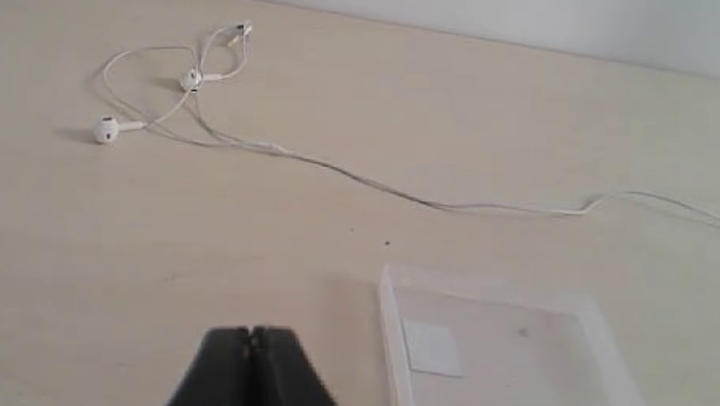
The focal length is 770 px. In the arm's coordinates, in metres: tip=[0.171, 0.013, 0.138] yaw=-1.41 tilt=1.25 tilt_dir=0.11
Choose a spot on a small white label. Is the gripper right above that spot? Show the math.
Small white label: pixel (433, 353)
Where the gripper would land: below the picture
Offset right in the picture ≈ 0.121 m
Offset up in the picture ≈ 0.170 m
Picture right, in the arm's axes = (cos(yaw), sin(yaw)) = (cos(-1.41), sin(-1.41)) = (0.160, -0.987)
Picture up, in the arm's axes = (-sin(yaw), cos(yaw)) = (0.987, 0.160)
Move = offset right × picture right + offset up × picture up = 0.121 × (0.160, -0.987) + 0.170 × (0.987, 0.160) = (0.187, -0.092) m
Target = tip + move = (0.171, 0.013) + (0.187, -0.092) = (0.358, -0.079) m
Length of the move = √(0.187² + (-0.092)²) = 0.208 m
Lined up (within 0.02 m)? 0.208 ≥ 0.02, so no
